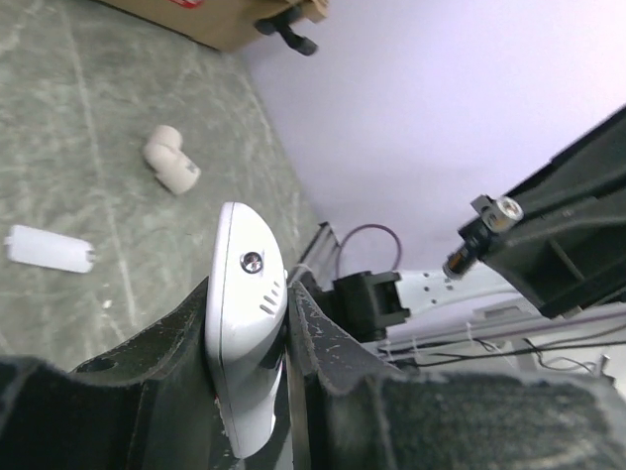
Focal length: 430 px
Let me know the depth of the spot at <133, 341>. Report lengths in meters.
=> about 0.087 meters
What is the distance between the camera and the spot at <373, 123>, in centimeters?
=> about 75.8 centimeters
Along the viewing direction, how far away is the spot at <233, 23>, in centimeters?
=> about 56.8 centimeters
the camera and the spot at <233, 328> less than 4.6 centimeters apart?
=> no
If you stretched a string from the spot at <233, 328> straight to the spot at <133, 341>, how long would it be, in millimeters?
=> about 24 millimeters
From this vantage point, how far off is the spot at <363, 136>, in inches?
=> about 30.4 inches
